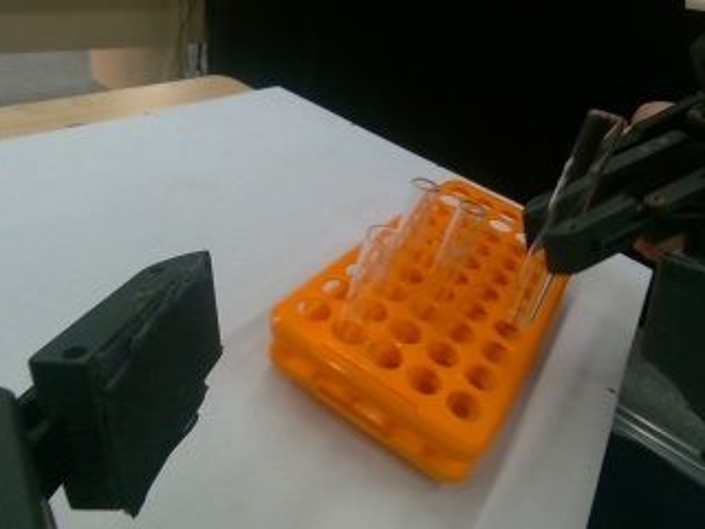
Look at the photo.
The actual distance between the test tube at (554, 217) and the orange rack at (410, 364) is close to 9.8 centimeters.
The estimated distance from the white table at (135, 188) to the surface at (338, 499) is 29.0 centimeters.
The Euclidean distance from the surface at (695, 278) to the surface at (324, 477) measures 19.9 centimeters.
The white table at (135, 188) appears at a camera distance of 39.2 centimeters.
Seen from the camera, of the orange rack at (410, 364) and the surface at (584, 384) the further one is the surface at (584, 384).
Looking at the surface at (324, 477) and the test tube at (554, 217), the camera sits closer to the test tube at (554, 217).
